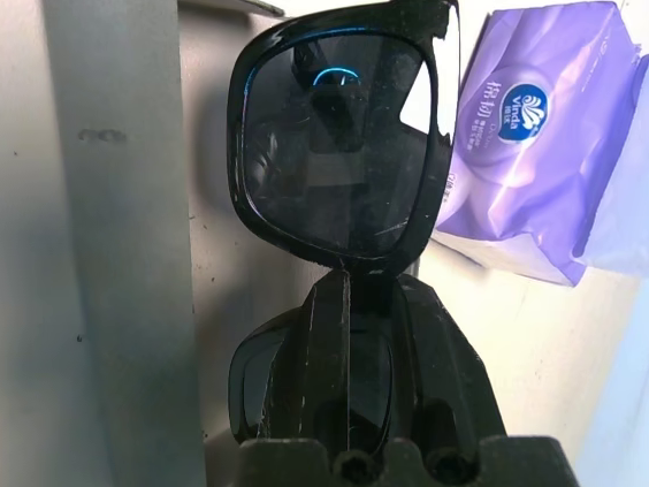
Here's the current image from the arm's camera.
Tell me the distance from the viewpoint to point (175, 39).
About 3.8 inches
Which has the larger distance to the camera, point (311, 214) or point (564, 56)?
Point (564, 56)
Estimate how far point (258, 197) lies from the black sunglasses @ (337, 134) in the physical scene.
About 1.0 inches
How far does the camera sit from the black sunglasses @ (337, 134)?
About 4.4 inches
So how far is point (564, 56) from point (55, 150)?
About 7.8 inches
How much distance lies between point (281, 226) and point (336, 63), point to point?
About 1.7 inches
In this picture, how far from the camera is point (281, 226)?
About 4.7 inches
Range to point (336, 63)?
About 4.2 inches
